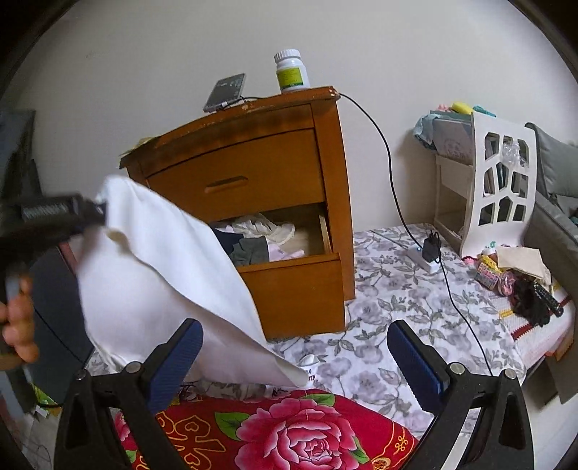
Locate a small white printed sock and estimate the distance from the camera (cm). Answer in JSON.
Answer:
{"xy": [310, 363], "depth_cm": 42.3}

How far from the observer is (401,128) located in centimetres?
64.2

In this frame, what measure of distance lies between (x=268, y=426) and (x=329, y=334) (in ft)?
1.024

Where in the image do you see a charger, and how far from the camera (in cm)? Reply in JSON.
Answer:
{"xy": [430, 250], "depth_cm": 54.7}

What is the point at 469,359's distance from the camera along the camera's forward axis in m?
0.324

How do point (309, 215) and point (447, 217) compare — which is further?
point (447, 217)

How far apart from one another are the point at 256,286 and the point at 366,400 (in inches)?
11.81

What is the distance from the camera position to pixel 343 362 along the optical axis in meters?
0.421

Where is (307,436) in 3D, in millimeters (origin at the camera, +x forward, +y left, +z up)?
(182, -16, -198)

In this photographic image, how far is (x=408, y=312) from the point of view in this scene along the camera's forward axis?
18.98 inches

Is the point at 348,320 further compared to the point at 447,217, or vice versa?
the point at 447,217

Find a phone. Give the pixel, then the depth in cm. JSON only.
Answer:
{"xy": [226, 92], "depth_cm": 36.5}

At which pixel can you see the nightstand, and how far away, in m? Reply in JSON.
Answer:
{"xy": [235, 159], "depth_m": 0.395}

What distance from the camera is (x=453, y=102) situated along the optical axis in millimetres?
535

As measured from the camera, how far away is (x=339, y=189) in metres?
0.414

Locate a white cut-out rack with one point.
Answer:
(502, 184)

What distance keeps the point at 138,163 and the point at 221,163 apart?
0.210 m

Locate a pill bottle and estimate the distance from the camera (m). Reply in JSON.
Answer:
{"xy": [292, 74], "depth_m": 0.313}

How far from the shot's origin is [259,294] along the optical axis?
0.312m

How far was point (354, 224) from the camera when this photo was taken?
0.842 metres

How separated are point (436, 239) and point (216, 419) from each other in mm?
652

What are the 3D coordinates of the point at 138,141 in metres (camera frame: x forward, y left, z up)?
(0.688, 0.667, 0.488)
